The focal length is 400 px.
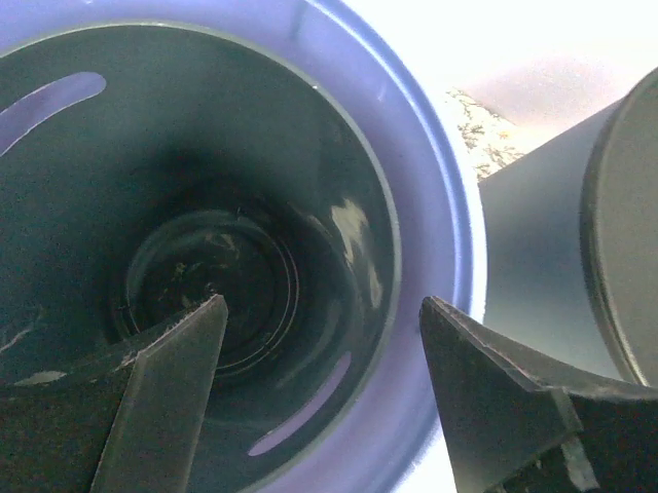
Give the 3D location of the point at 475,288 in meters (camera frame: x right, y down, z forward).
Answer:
(0.056, 0.014, 0.155)

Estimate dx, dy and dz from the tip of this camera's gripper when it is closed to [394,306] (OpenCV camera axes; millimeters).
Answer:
(30, 4, 17)

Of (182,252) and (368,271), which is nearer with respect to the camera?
(368,271)

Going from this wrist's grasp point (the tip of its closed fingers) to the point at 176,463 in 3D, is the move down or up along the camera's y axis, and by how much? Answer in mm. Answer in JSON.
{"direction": "down", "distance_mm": 35}

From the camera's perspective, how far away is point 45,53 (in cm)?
14.6

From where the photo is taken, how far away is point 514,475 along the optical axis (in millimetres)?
75

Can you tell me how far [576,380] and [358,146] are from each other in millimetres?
125

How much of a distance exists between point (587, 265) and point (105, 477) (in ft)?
0.647

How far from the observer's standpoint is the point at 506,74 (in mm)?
428

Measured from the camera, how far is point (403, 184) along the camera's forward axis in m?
0.174

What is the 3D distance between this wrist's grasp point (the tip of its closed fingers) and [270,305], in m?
0.125

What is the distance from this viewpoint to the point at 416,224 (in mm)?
172

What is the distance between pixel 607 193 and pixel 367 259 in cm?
11.8

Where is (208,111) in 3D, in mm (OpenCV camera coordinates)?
(-59, -68, 192)

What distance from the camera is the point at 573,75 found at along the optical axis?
39.3 centimetres

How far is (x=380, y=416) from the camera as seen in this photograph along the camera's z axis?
154 mm

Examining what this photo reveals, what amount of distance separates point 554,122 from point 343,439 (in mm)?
460

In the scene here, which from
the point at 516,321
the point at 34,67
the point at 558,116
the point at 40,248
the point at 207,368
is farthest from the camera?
the point at 558,116

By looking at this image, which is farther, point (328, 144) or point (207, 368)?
point (328, 144)

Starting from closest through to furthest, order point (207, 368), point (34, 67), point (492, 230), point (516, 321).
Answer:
point (207, 368), point (34, 67), point (516, 321), point (492, 230)

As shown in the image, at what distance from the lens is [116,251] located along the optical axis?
0.779 feet

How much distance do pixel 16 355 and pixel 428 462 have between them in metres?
0.184

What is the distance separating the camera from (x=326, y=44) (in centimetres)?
16.6

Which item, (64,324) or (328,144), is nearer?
(328,144)

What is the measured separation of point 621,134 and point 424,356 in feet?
0.480

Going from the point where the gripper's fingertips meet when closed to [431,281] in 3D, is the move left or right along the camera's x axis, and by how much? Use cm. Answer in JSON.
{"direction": "right", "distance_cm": 4.5}

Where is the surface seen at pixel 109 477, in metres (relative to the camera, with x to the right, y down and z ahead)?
(-0.040, 0.041, 0.072)
